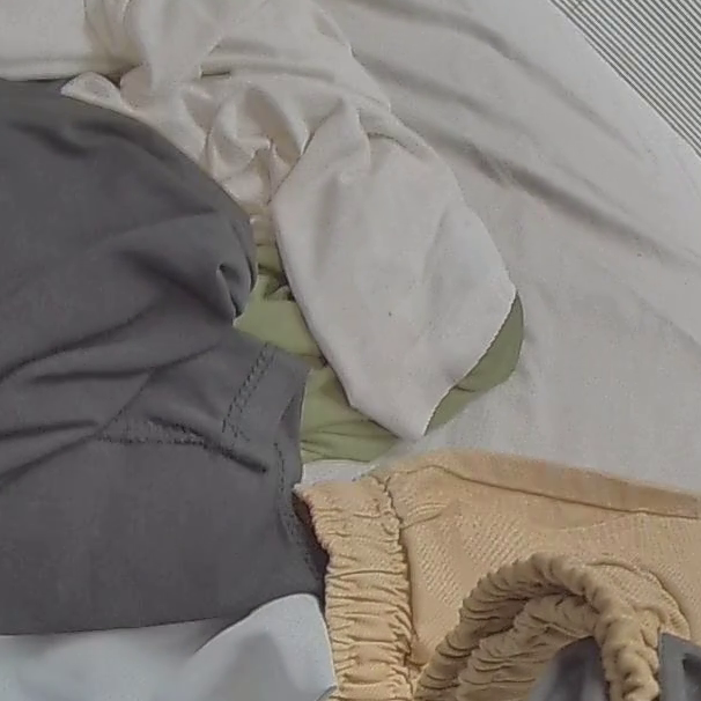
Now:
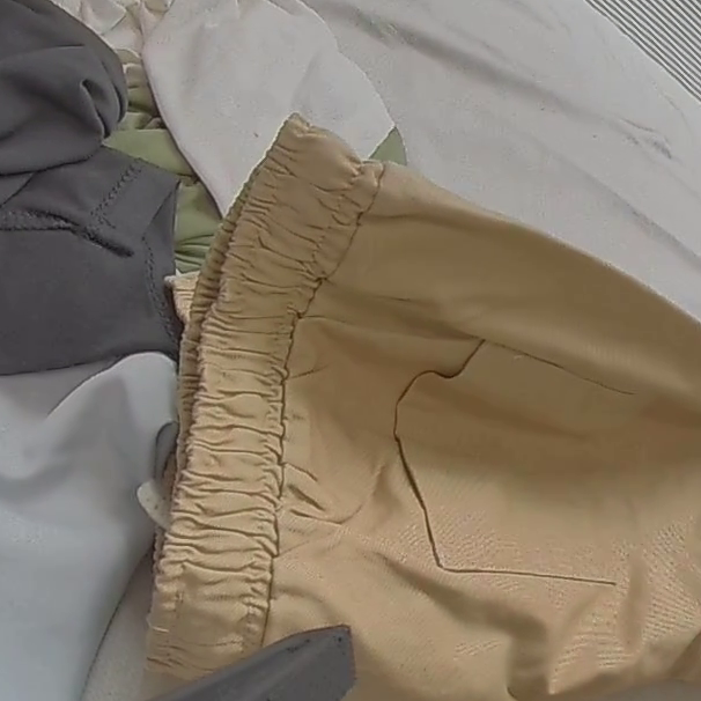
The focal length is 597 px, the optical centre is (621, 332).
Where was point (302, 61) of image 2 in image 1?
[432, 222]
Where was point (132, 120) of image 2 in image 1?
[259, 290]
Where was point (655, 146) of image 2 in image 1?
out of view
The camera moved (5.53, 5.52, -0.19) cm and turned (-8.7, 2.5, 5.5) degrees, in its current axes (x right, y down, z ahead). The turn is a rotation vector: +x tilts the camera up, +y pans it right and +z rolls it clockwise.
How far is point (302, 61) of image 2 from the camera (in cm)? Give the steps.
Match in image 1: (432, 222)
Lens distortion: too large to triangulate
Estimated depth ≈ 27.9 cm
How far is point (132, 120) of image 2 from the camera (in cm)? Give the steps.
Match in image 1: (259, 290)
Lens distortion: too large to triangulate
Estimated depth ≈ 19.9 cm
